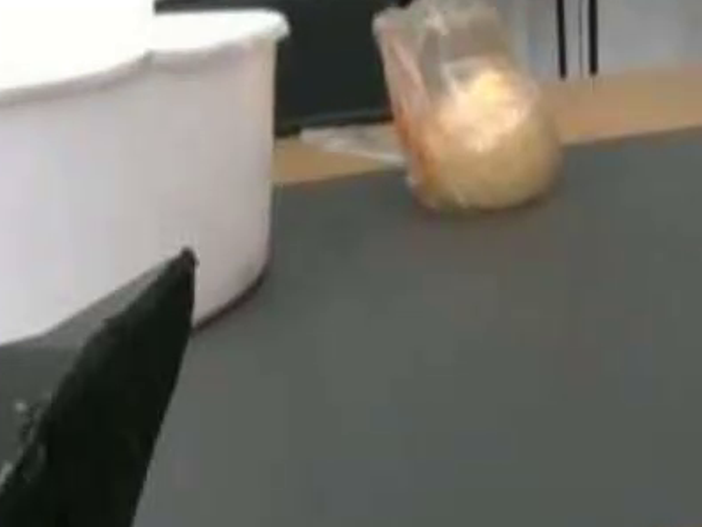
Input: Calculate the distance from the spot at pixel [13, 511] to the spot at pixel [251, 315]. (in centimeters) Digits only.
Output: 31.7
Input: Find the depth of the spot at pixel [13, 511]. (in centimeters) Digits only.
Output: 9.2
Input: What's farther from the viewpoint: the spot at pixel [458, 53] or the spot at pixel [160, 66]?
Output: spot at pixel [458, 53]
